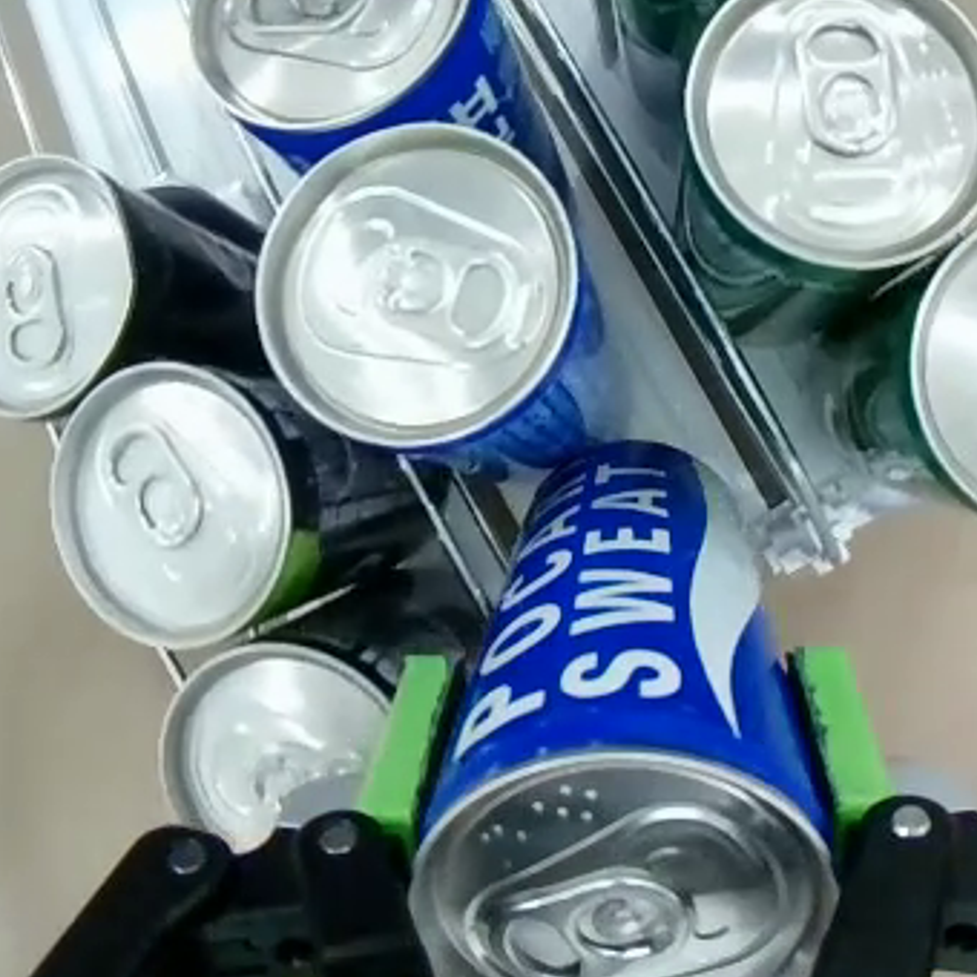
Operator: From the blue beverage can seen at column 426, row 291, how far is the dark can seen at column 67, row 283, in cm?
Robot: 8.1 cm
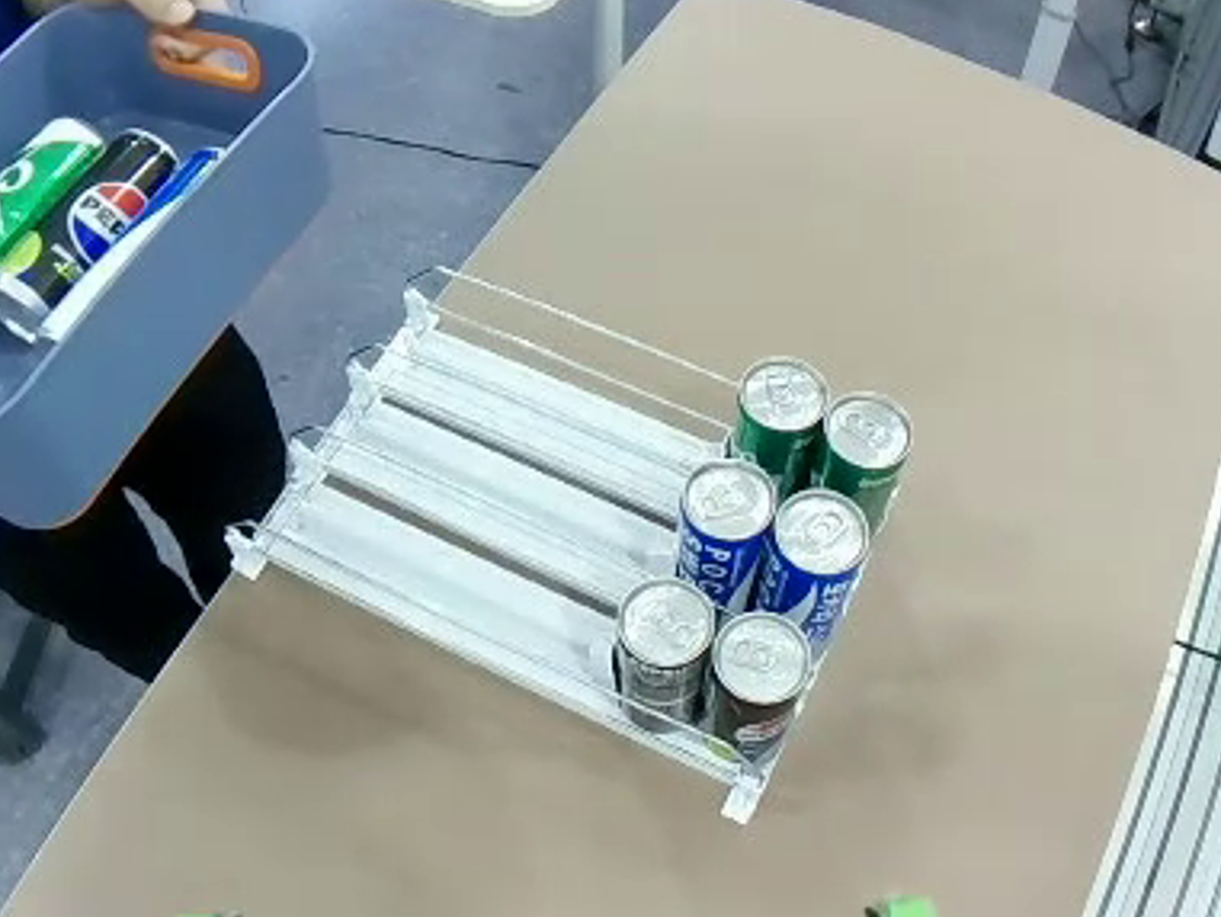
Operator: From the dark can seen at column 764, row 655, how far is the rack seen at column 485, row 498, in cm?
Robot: 25.7 cm
